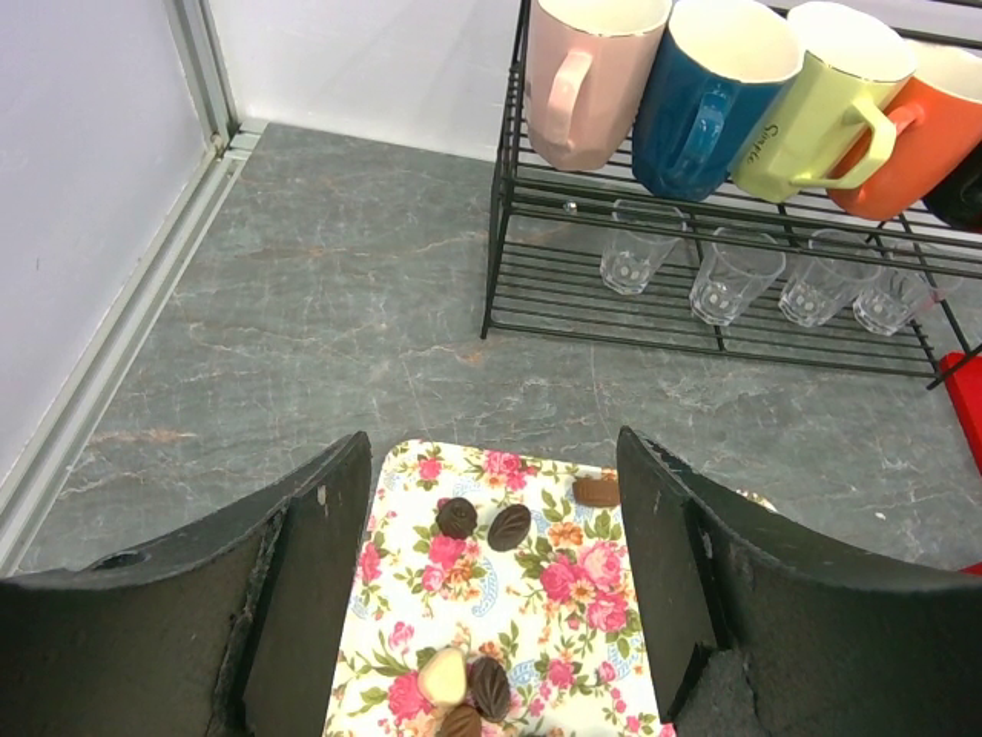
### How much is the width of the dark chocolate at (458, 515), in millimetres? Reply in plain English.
Edge to edge, the dark chocolate at (458, 515) spans 28 mm.

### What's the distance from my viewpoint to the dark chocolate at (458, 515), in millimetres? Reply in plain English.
The distance from the camera to the dark chocolate at (458, 515) is 416 mm.

